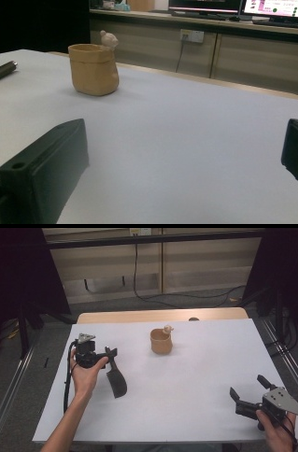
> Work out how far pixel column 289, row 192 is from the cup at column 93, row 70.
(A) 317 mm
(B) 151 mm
A
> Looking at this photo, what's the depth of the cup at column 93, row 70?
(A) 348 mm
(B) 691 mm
A
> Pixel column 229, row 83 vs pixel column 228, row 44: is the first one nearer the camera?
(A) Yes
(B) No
A
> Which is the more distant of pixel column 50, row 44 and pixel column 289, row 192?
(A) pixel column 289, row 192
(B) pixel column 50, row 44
B
